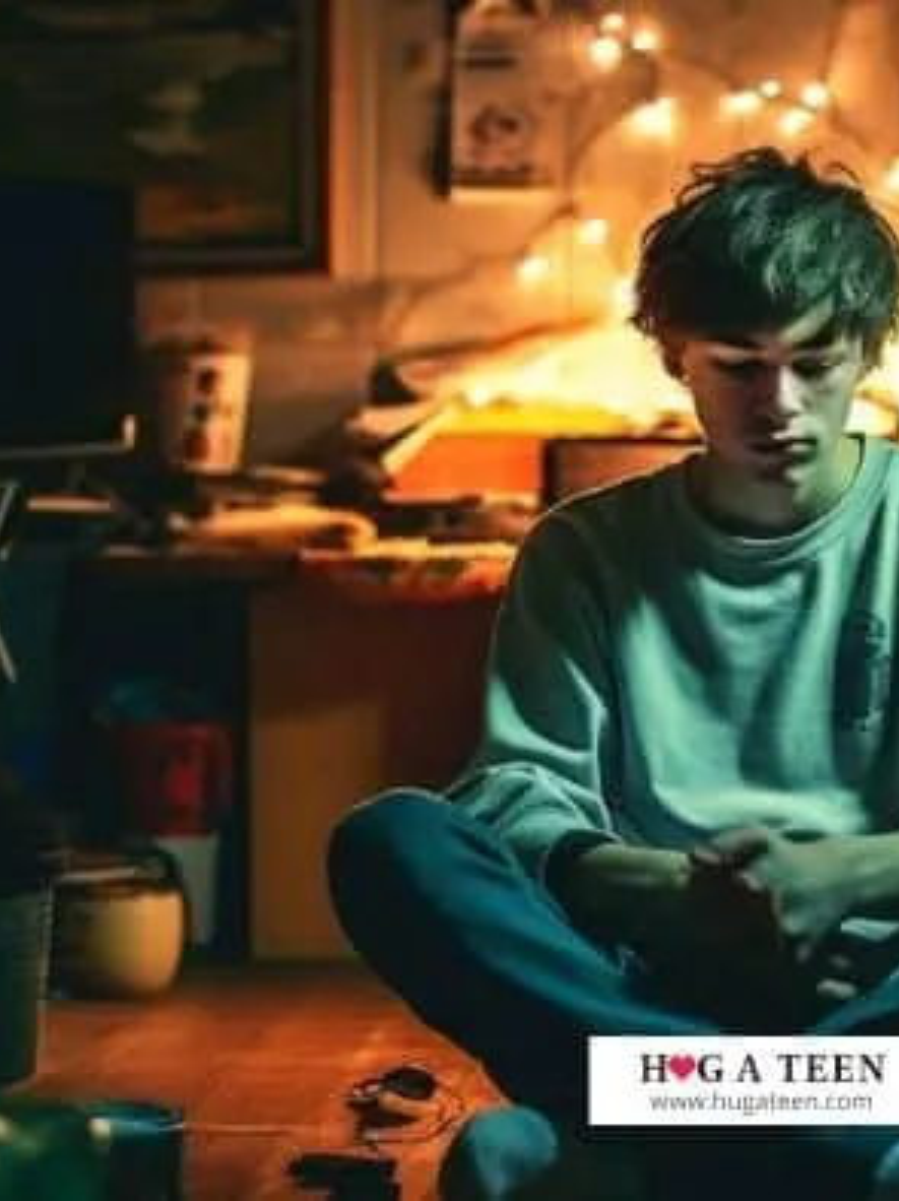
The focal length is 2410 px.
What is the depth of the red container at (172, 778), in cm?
352.1
